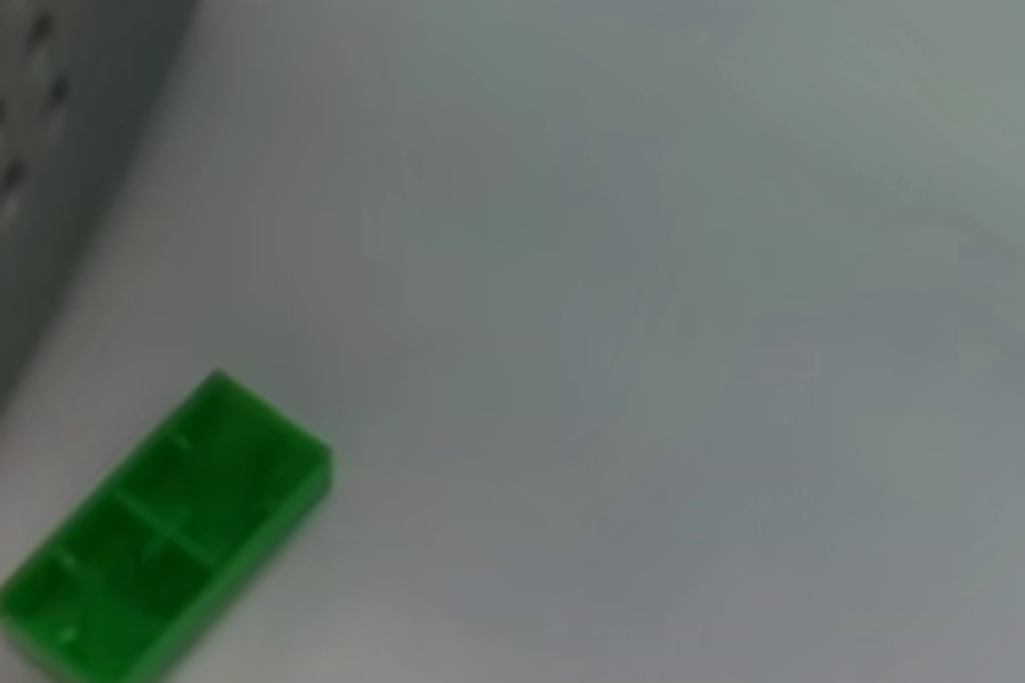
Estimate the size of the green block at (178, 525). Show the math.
Real size ≈ 3.2 cm
Edges: (48, 668), (279, 416)
Apparent size = √((279 - 48)² + (668 - 416)²) = 342 px
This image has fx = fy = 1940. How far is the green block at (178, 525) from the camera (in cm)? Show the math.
Depth = focal length · real size / apparent size = 1940 · 3.2 / 342 = 18.2 cm
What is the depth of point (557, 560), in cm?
20.8
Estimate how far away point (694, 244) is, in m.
0.231
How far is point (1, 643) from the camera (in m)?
0.195
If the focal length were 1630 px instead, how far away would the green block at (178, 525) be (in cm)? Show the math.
Depth = focal length · real size / apparent size = 1630 · 3.2 / 342 = 15.3 cm
